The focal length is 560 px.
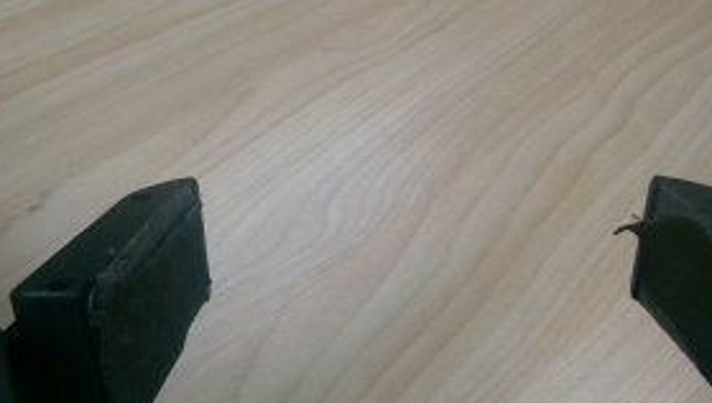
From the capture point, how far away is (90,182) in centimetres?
23.5

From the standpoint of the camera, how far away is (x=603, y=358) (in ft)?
0.72

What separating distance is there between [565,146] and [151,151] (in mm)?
196

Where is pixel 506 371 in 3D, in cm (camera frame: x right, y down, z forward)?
(5.9, 6.7, 21.3)

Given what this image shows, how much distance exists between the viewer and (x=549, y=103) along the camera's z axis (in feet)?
0.94

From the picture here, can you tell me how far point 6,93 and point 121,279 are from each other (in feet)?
0.74

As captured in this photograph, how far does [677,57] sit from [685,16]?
43 millimetres

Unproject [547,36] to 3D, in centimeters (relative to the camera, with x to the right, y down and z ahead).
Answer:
(11.0, -9.5, 31.6)

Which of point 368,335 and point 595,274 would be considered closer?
point 368,335

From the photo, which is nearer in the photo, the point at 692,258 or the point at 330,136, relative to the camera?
the point at 692,258

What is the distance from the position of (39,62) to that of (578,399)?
10.95 inches

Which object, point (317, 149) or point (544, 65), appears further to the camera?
point (544, 65)

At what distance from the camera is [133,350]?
0.253ft

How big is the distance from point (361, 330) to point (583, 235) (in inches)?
4.42

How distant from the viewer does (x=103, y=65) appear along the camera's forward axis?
0.878 feet

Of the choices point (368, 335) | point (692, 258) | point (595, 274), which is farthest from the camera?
point (595, 274)

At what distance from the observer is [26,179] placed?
9.14 inches

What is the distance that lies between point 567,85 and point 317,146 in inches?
5.64

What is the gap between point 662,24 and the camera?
0.33 metres

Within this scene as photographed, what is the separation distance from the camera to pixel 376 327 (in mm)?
217

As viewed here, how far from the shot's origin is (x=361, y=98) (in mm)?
276

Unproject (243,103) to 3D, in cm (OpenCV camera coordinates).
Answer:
(-5.3, -4.6, 26.6)

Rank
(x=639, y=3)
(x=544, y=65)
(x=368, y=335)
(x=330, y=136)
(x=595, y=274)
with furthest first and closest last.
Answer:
(x=639, y=3) → (x=544, y=65) → (x=330, y=136) → (x=595, y=274) → (x=368, y=335)
